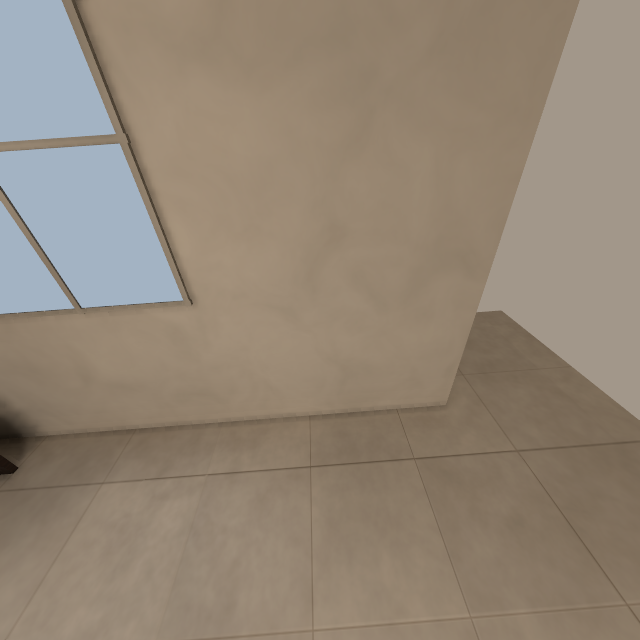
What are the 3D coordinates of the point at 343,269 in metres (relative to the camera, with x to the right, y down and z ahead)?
(0.127, -0.273, 1.364)

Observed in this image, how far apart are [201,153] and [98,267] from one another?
0.800 meters

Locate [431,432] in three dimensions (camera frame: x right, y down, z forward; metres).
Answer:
(0.818, 0.826, 1.853)

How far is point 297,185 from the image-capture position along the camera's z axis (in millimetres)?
1135

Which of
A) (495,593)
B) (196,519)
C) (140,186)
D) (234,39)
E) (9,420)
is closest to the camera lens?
(234,39)

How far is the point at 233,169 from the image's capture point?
1.090 meters

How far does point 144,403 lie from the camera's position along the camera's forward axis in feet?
6.132

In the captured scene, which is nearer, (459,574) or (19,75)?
(19,75)

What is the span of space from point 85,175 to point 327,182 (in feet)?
3.377

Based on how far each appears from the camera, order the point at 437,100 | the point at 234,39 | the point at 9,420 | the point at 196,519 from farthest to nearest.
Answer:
the point at 9,420 → the point at 196,519 → the point at 437,100 → the point at 234,39

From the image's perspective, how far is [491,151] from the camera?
109.8 cm

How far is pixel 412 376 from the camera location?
1.843 meters

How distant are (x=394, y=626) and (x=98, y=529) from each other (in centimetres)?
166.6

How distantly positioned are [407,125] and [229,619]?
230.5 cm

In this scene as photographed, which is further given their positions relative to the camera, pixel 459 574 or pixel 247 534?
pixel 247 534

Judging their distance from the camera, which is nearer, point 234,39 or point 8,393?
point 234,39

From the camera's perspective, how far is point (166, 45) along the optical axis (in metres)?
0.881

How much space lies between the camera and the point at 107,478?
1713mm

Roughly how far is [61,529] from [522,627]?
7.963ft

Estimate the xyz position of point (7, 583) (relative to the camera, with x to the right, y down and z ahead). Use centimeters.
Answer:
(-161.1, 135.8, 130.1)

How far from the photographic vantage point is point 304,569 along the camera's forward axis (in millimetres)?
1280

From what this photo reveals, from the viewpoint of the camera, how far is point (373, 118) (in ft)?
3.337

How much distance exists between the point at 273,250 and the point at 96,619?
193.4 centimetres
